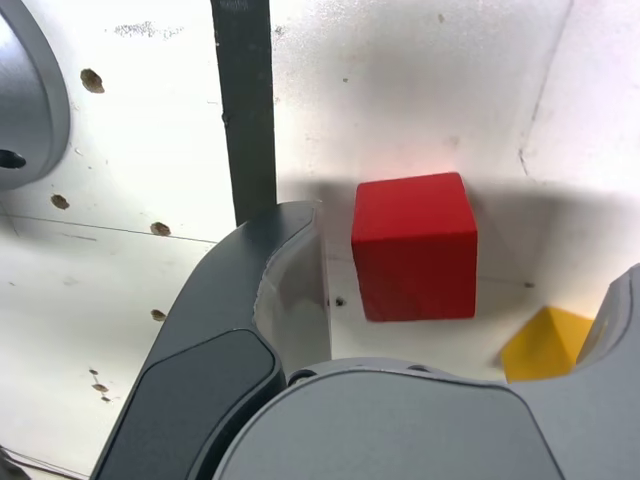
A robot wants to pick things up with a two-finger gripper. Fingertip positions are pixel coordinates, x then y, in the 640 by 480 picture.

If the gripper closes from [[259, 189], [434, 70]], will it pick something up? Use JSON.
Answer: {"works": false, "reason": "misses"}

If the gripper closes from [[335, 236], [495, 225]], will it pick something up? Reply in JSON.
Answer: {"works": true}

